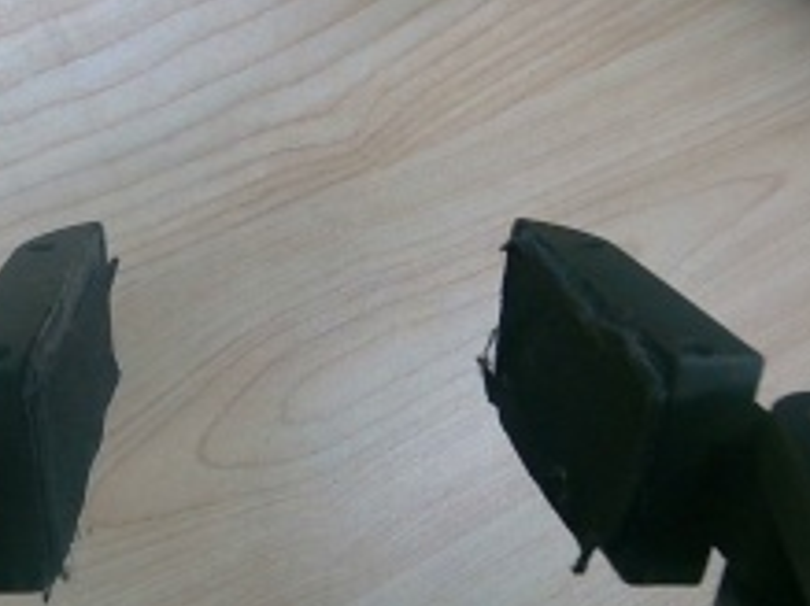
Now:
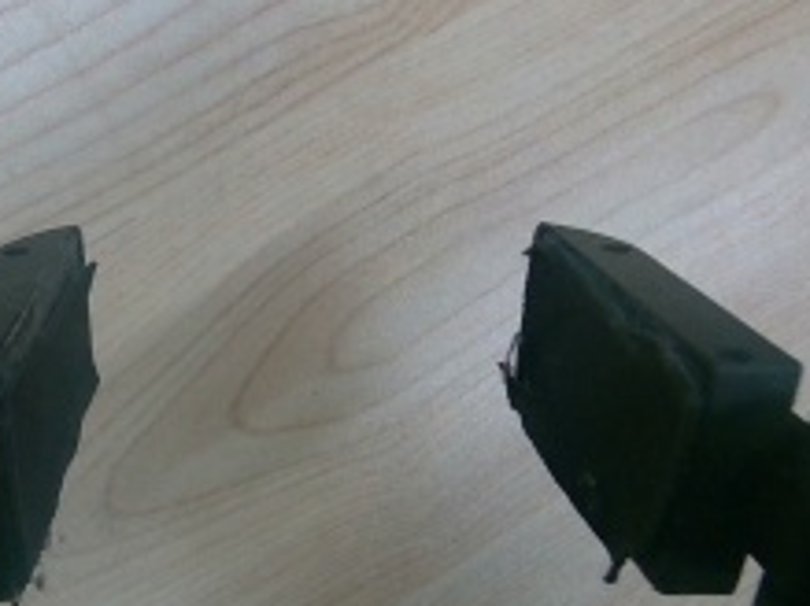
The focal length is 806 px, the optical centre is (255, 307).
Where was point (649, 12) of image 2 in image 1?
[548, 173]
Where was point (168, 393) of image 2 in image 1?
[148, 426]
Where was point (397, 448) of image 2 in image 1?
[329, 490]
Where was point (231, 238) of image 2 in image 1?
[214, 306]
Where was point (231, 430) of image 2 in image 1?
[196, 462]
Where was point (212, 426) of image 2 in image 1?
[182, 457]
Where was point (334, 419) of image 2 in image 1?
[281, 461]
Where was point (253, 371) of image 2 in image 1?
[220, 415]
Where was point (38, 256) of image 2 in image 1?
on the gripper
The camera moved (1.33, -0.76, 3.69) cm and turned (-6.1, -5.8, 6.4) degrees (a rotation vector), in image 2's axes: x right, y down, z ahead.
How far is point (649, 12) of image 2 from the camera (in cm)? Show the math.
Same point in image 1: (548, 173)
Lens distortion: small
Corrected for the turn = (548, 173) rotated by (6.1, 5.8, -6.4) degrees = (630, 36)
Parallax in y = 36 - 12 = 24 px
Pixels from centre = 36 - 307 = -271 px
Depth = (focal length * move down - pixels from centre * move ahead) / parallax = (806 * (-0.76) - (-271) * 3.69) / 24 = (-612.56 - (-999.99)) / 24 = 387.43 / 24 = 16.1 cm
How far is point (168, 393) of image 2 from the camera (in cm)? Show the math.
Same point in image 1: (148, 426)
Lens distortion: small
Corrected for the turn = (148, 426) rotated by (6.1, 5.8, -6.4) degrees = (240, 345)
Parallax in x = 240 - 168 = 72 px
Pixels from centre = 240 - 255 = -15 px
Depth = (focal length * move right - pixels from centre * move ahead) / parallax = (806 * 1.33 - (-15) * 3.69) / 72 = (1071.98 - (-55.35)) / 72 = 1127.33 / 72 = 15.7 cm
